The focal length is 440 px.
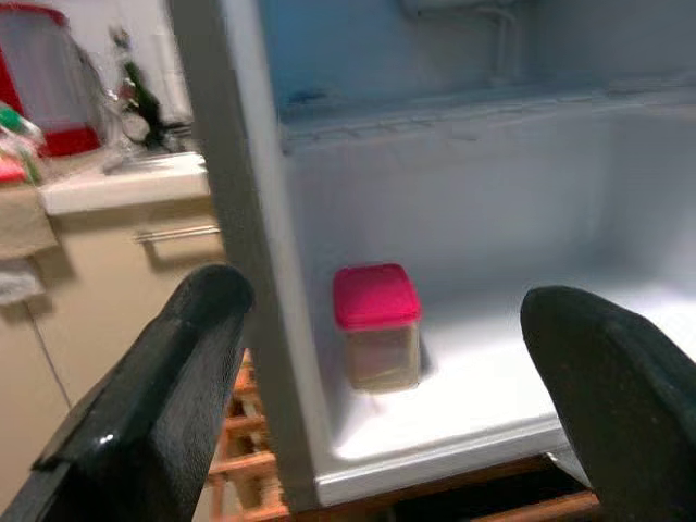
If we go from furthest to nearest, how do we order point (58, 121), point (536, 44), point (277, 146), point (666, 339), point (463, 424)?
point (58, 121)
point (536, 44)
point (463, 424)
point (277, 146)
point (666, 339)

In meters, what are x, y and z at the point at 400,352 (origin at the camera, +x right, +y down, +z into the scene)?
(0.038, 0.066, 0.324)

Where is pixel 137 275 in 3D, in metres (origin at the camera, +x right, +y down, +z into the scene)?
(-0.304, 0.019, 0.636)

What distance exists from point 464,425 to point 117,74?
995 millimetres

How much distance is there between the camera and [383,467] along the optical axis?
0.287 metres

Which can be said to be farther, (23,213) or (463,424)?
(23,213)

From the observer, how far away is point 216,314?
81 millimetres

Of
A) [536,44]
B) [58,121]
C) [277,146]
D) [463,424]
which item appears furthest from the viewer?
[58,121]

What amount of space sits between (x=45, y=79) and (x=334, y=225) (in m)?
0.771

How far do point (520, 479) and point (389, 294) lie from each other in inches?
6.27

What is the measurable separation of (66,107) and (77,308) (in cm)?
46.7

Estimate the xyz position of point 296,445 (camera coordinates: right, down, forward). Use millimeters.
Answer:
(-32, 111, 268)

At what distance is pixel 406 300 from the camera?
32.7cm

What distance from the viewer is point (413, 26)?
0.498 metres

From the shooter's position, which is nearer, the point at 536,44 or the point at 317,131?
the point at 317,131

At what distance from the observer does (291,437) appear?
265 millimetres

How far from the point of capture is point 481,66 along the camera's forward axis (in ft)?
1.734

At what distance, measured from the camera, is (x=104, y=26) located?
35.64 inches

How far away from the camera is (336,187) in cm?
39.9

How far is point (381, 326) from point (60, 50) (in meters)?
0.916

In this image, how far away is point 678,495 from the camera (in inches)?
2.37

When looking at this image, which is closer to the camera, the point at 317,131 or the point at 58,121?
the point at 317,131

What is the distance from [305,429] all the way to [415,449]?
0.079m
